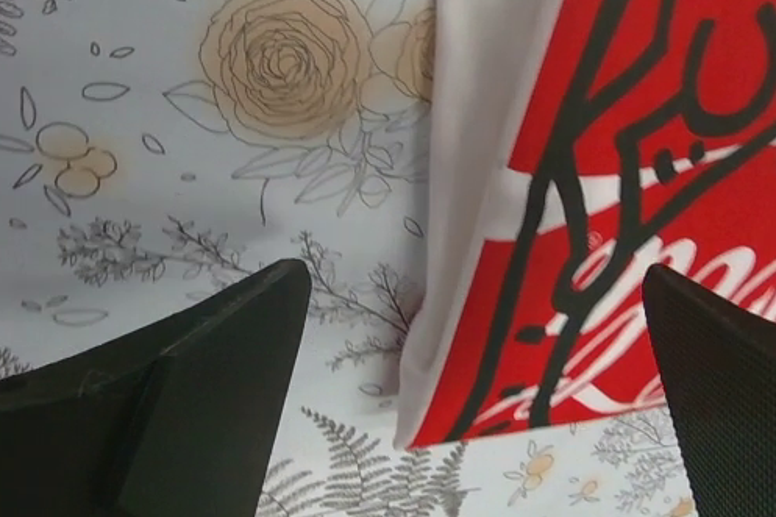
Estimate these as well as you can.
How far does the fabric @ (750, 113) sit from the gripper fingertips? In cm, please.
10.1 cm

